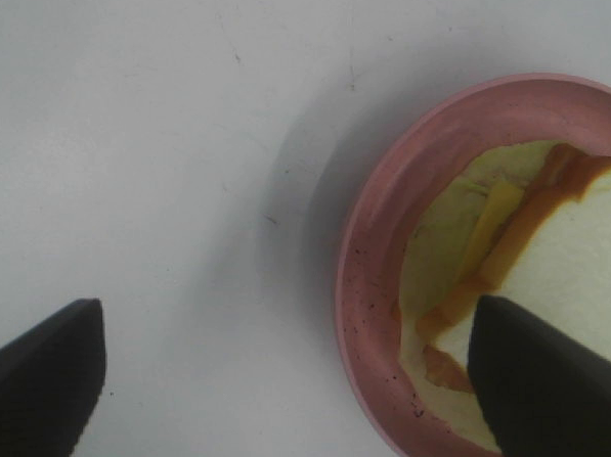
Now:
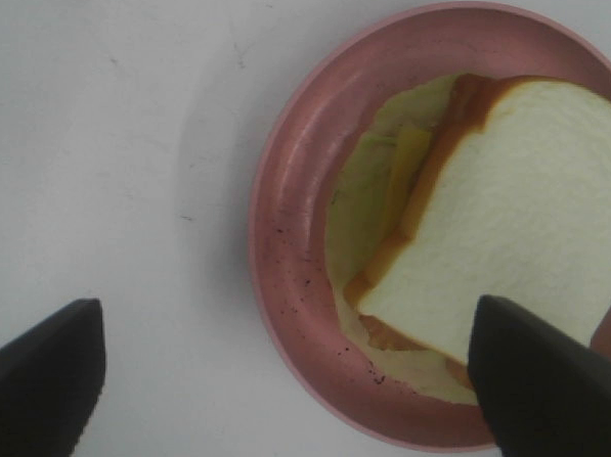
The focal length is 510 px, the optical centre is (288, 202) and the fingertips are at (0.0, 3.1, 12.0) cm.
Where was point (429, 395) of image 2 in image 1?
[463, 436]
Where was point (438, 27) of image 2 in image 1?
[543, 94]
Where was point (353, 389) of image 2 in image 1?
[396, 416]
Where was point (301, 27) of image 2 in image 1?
[414, 64]
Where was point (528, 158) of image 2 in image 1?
out of view
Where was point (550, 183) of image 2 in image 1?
out of view
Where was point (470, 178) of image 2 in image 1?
[560, 242]
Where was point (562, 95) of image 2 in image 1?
out of view
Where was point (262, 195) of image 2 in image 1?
[358, 216]
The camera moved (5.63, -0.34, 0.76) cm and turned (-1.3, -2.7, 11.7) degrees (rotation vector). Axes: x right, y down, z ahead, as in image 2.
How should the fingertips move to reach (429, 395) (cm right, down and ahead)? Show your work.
Same point in image 1: (463, 436)
Lens distortion: small
Without the rotation = (463, 436) rotated by (1.3, 2.7, -11.7) degrees = (532, 384)
Disparity in x = 532 - 429 = 103 px
Pixels from centre = 532 - 288 = 244 px
Depth = (focal length * move right - pixels from centre * move ahead) / disparity = (510 * 5.63 - 244 * 0.76) / 103 = (2871.3 - 185.44) / 103 = 2685.86 / 103 = 26.1 cm
Right of the camera = (x - centre x) * depth / focal length = (429 - 288) * 26.1 / 510 = 7.2 cm
Down from the camera = (y - centre y) * depth / focal length = (395 - 202) * 26.1 / 510 = 9.9 cm
Offset = (right, down, depth) - fingertips = (7.2, 9.9, 26.1) - (0.0, 3.1, 12.0) = (7.2, 6.8, 14.1) cm
Between the fingers? no
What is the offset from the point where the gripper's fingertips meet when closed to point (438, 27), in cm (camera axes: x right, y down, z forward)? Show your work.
Same point in image 1: (543, 94)
Lens distortion: small
Without the rotation = (543, 94) rotated by (1.3, 2.7, -11.7) degrees = (546, 26)
Disparity in x = 546 - 438 = 108 px
Pixels from centre = 546 - 288 = 258 px
Depth = (focal length * move right - pixels from centre * move ahead) / disparity = (510 * 5.63 - 258 * 0.76) / 108 = (2871.3 - 196.08) / 108 = 2675.22 / 108 = 24.8 cm
Right of the camera = (x - centre x) * depth / focal length = (438 - 288) * 24.8 / 510 = 7.3 cm
Down from the camera = (y - centre y) * depth / focal length = (27 - 202) * 24.8 / 510 = -8.5 cm
Offset = (right, down, depth) - fingertips = (7.3, -8.5, 24.8) - (0.0, 3.1, 12.0) = (7.3, -11.6, 12.8) cm
Between the fingers? no
